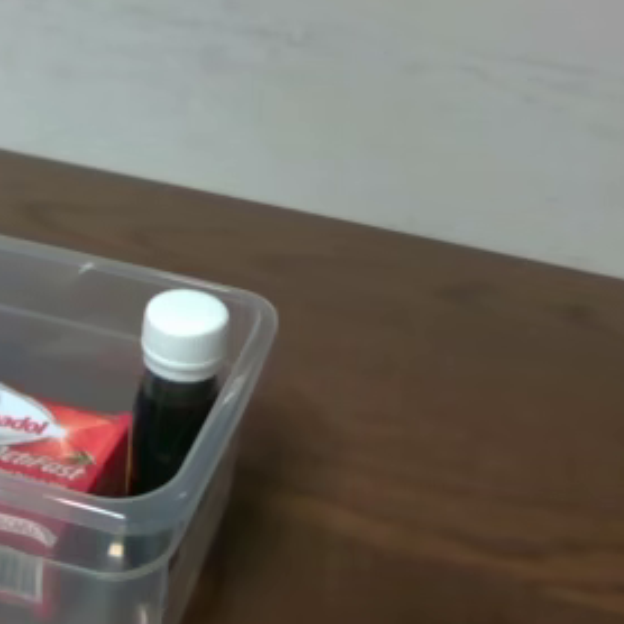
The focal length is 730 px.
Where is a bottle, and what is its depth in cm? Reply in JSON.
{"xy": [185, 319], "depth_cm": 25.2}
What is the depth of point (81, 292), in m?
0.320
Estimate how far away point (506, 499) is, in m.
0.359
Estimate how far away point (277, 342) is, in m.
0.460
